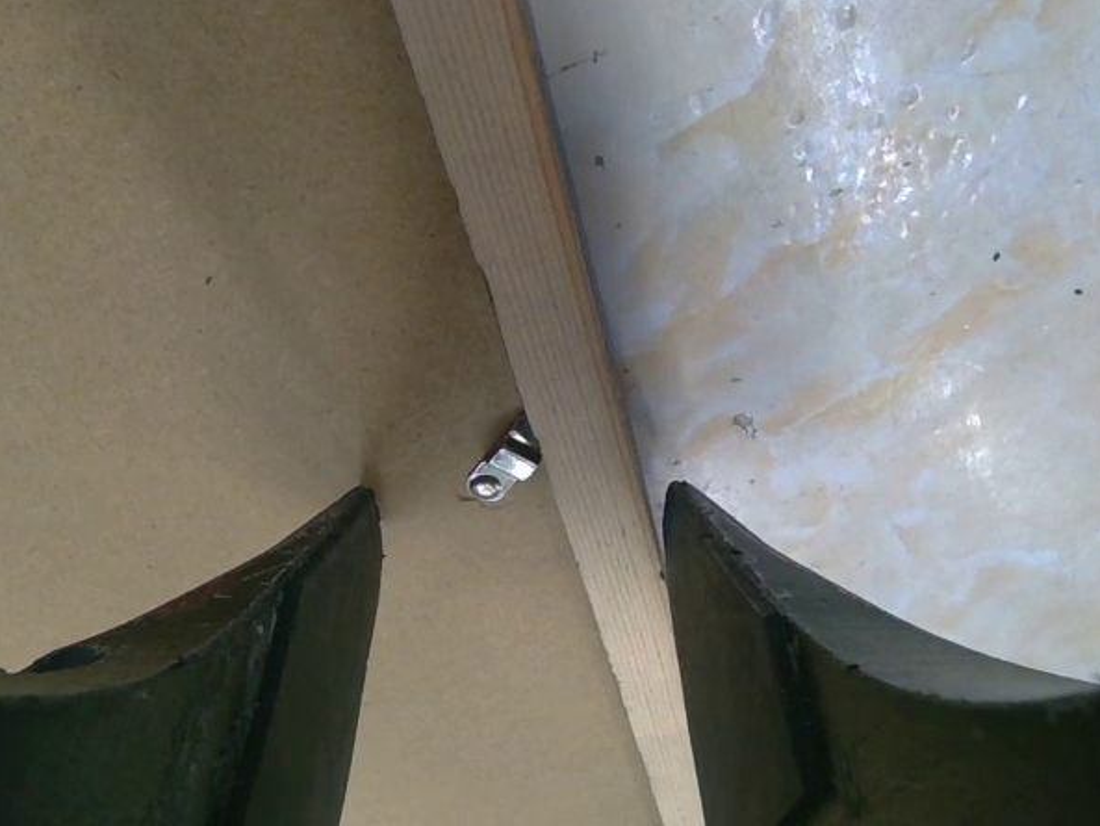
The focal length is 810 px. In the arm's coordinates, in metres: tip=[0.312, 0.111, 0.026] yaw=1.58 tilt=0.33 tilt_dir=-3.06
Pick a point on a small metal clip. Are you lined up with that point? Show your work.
Small metal clip: pixel (512, 463)
Going straight down, the gripper lands at: (524, 473)
Error right in the picture ≈ -0.002 m
Error up in the picture ≈ 0.002 m
Picture right, in the arm's axes = (cos(yaw), sin(yaw)) = (cos(1.58), sin(1.58)) = (-0.009, 1.000)
Picture up, in the arm's axes = (-sin(yaw), cos(yaw)) = (-1.000, -0.009)
Move = error right × picture right + error up × picture up = -0.002 × (-0.009, 1.000) + 0.002 × (-1.000, -0.009) = (-0.002, -0.002) m
Goal = tip + move = (0.312, 0.111) + (-0.002, -0.002) = (0.310, 0.109) m
Length of the move = √((-0.002)² + (-0.002)²) = 0.003 m
Lined up (within 0.02 m)? 0.003 < 0.02, so yes
